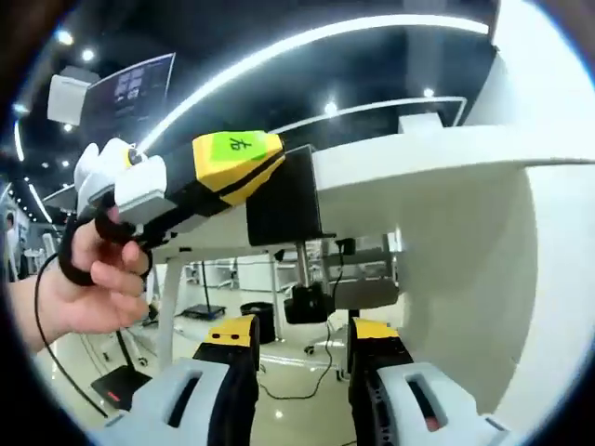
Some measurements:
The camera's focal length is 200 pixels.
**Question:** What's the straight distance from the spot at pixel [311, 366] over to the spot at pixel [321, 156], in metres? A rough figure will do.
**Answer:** 1.14

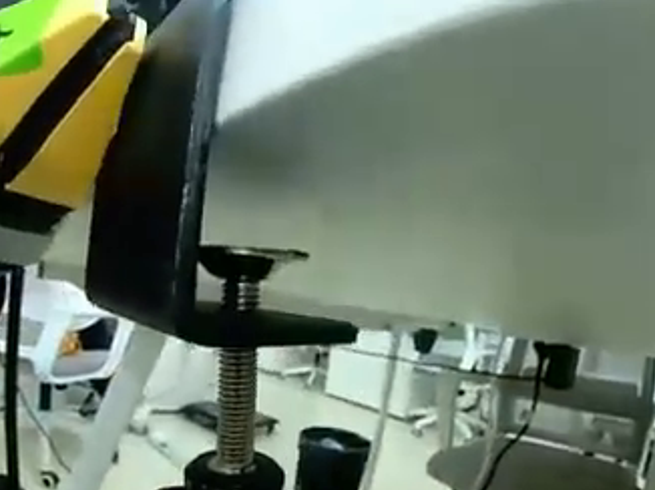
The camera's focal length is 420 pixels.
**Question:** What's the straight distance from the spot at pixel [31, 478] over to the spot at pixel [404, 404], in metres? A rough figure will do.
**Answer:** 2.34

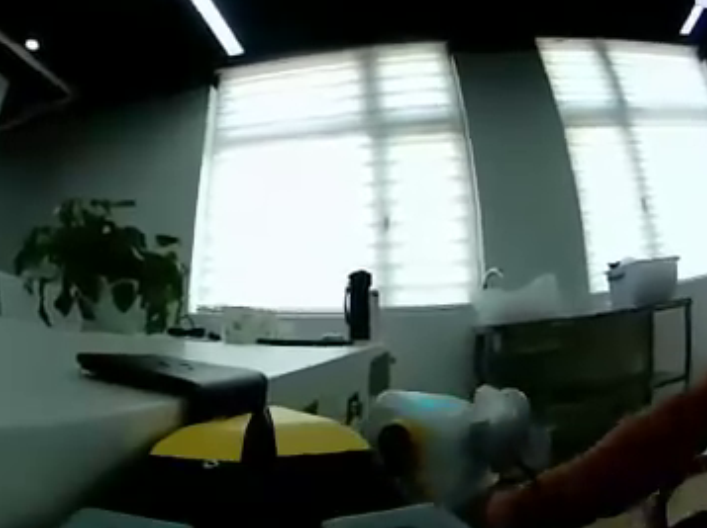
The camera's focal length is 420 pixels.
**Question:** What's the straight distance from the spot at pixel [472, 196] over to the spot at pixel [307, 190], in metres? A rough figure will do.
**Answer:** 1.00

